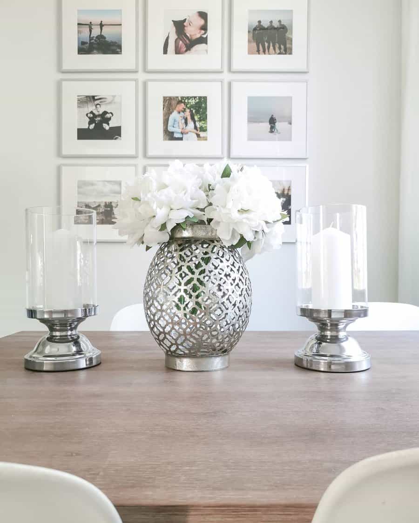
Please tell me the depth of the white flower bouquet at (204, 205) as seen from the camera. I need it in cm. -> Looks like 129.0cm.
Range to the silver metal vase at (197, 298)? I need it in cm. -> Maybe 127.8cm.
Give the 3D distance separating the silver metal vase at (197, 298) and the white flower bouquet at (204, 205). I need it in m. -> Looks like 0.166m.
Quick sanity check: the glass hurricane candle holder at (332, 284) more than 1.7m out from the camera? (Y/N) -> N
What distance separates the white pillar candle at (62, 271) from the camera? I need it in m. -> About 1.340m from the camera.
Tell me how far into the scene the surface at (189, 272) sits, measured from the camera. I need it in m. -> Approximately 1.293m.
